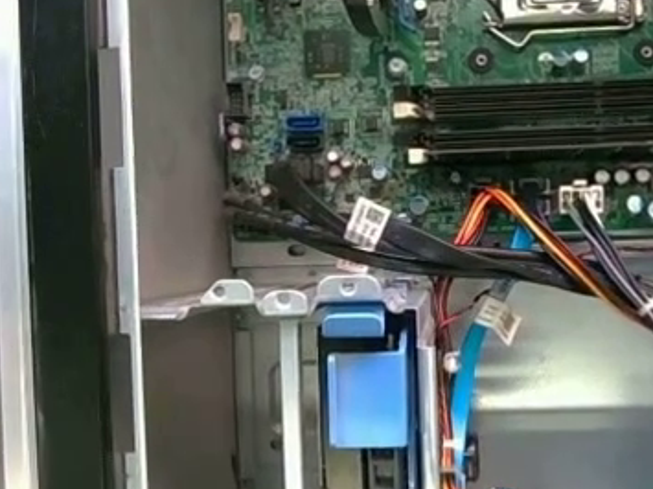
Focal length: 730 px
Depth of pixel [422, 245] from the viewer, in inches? Approximately 10.6 in.
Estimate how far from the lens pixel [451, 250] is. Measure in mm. I'd estimate 268 mm.
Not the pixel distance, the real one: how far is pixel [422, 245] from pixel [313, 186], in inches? Around 3.5 in, point to point.
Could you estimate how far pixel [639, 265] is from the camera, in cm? About 32.8 cm.
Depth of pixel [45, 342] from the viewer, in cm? Maybe 19.7 cm.
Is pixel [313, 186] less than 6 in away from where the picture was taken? nope
